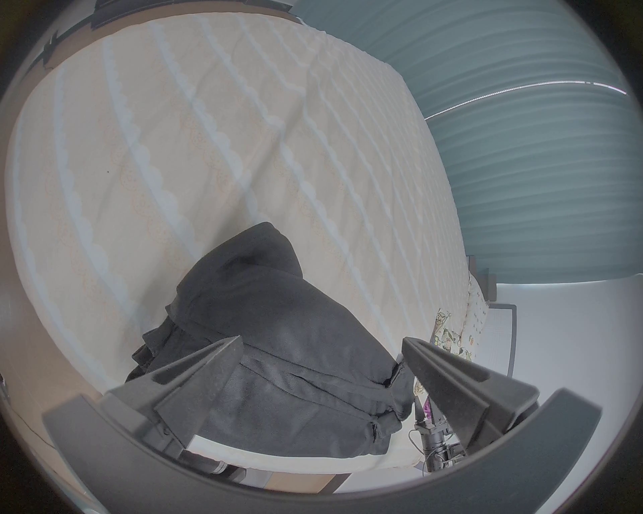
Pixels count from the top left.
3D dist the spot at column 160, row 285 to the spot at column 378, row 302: 0.309 metres
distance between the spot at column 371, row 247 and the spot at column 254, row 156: 0.221 metres
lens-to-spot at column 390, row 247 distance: 0.330 metres
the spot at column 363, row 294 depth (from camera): 0.272 metres
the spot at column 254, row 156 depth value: 0.168 metres
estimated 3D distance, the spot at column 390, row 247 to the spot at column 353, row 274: 0.123 metres
